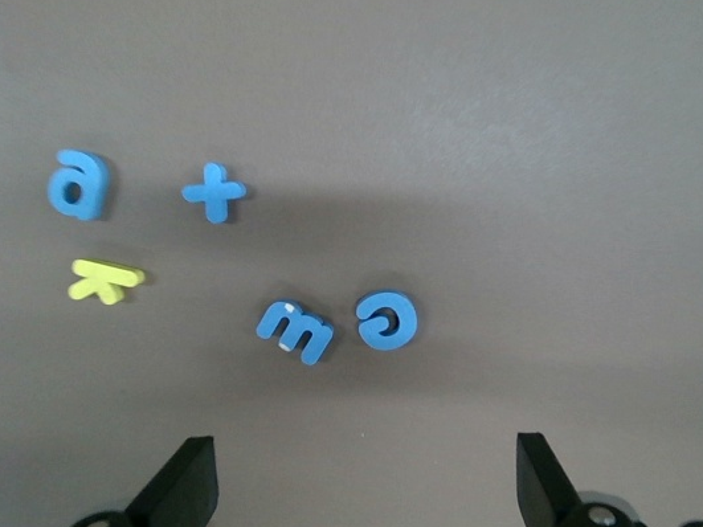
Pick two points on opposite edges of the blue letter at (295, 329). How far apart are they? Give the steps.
True span ~ 3.6 cm
Edges: (266, 313), (325, 347)
Span in the image = sqrt((325 - 266)**2 + (347 - 313)**2) = 68 px
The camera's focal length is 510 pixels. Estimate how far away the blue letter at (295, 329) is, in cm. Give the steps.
Depth = focal length * true span / span in the image = 510 * 3.6 / 68 = 27.0 cm
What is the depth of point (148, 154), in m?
0.259
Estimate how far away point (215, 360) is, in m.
0.278
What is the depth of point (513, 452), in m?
0.288
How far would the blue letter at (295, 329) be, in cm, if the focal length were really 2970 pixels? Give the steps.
Depth = focal length * true span / span in the image = 2970 * 3.6 / 68 = 157.2 cm
